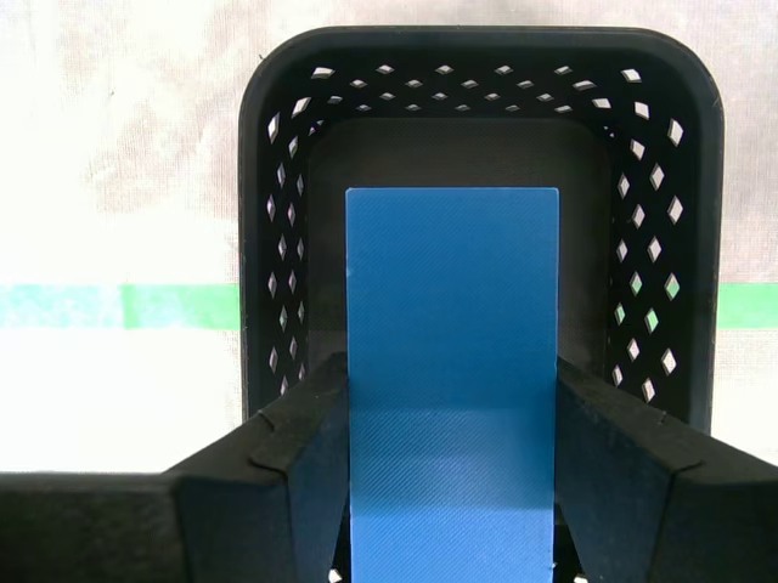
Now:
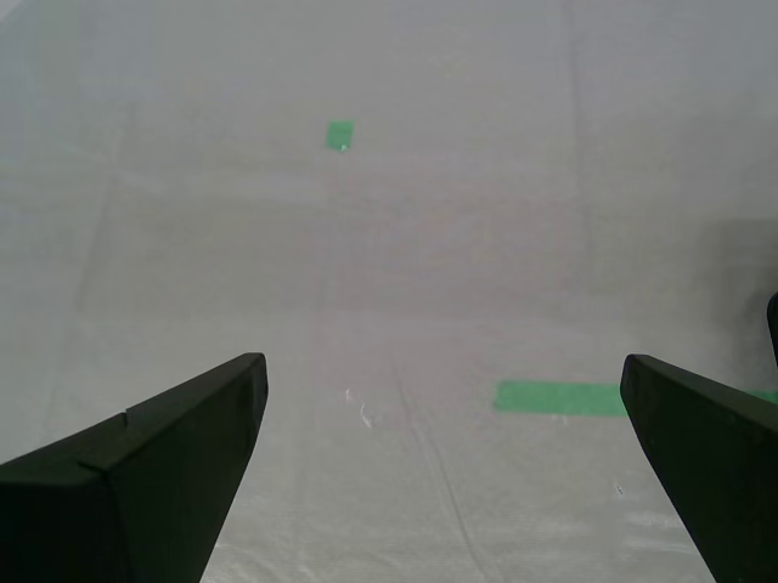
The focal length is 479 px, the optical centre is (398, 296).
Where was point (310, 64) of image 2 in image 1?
out of view
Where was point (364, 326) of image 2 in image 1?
out of view
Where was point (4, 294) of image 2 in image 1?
out of view
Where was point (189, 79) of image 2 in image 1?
out of view
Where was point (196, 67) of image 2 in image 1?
out of view
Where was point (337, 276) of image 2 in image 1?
out of view
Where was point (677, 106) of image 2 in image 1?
out of view
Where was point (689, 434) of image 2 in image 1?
on the gripper
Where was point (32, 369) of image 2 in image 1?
out of view
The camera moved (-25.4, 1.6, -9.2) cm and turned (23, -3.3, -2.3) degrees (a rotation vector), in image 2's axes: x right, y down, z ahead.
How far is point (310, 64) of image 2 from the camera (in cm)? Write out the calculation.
In image 1: out of view, so can't triangulate
Depth by eye ≈ 37.2 cm
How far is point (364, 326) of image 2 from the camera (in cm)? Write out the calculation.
In image 1: out of view, so can't triangulate
Depth by eye ≈ 30.3 cm
